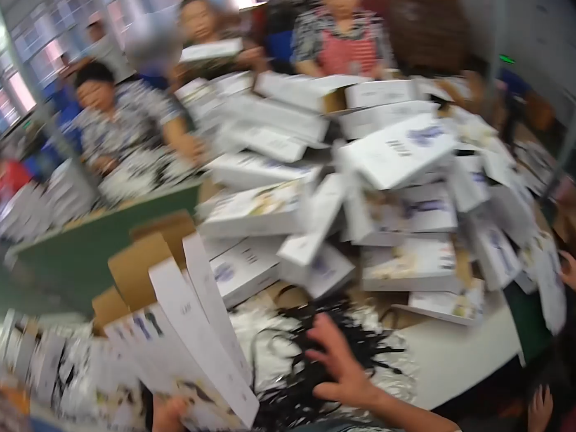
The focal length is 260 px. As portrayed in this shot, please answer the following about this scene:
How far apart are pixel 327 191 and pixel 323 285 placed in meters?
0.190

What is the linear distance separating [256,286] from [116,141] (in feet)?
3.351

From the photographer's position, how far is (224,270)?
0.527m

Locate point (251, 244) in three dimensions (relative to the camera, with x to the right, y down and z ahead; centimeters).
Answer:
(-8.3, 6.5, 56.9)

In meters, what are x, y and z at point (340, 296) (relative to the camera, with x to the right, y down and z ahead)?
(0.111, 0.164, 0.500)

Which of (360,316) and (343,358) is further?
(360,316)

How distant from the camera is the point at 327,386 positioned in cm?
25.6

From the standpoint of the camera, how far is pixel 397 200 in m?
0.462

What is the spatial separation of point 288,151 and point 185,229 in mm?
289

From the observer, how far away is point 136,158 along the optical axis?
3.036 ft

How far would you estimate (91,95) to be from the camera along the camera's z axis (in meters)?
0.752

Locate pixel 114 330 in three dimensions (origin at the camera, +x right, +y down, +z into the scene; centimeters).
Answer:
(-18.9, 12.5, 21.0)

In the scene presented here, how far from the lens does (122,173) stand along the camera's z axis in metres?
0.914

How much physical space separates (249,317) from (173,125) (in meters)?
0.715

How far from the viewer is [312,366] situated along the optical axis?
1.236 feet

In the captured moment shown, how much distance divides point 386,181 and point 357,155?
6.2 centimetres

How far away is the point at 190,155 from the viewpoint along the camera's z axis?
31.69 inches

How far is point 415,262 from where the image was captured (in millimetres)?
436

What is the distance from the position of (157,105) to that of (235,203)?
2.341ft
